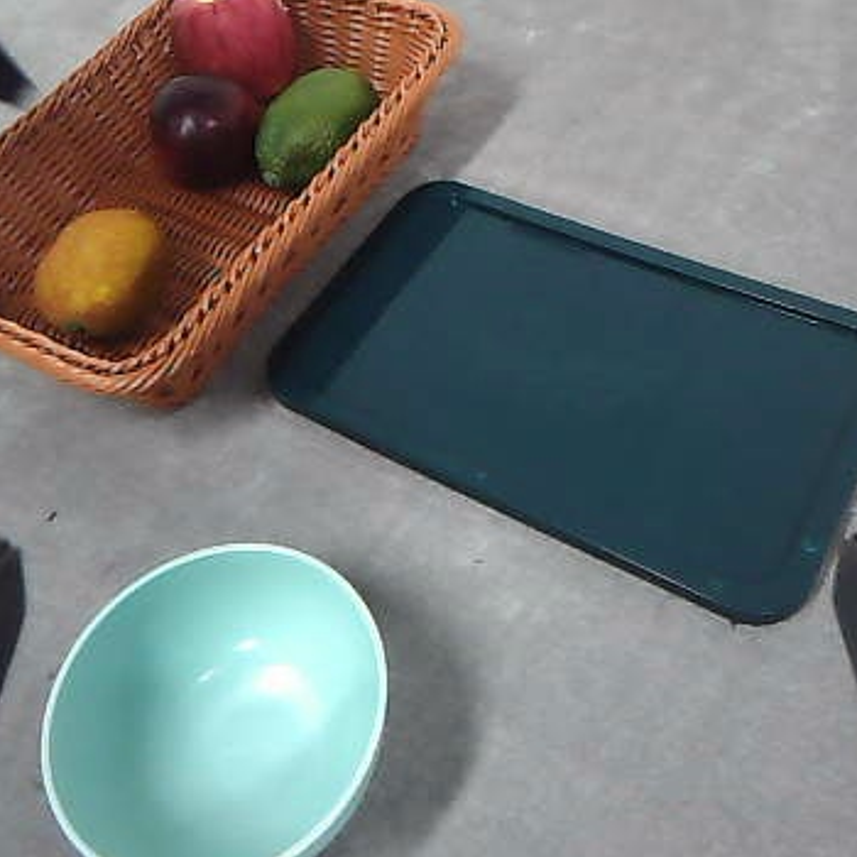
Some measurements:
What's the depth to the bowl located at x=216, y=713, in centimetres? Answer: 42.5 centimetres
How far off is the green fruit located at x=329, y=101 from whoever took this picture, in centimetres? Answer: 57.9 centimetres
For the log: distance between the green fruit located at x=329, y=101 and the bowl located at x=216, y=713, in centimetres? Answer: 30.7 centimetres
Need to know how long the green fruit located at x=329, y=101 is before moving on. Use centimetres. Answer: 7.3 centimetres
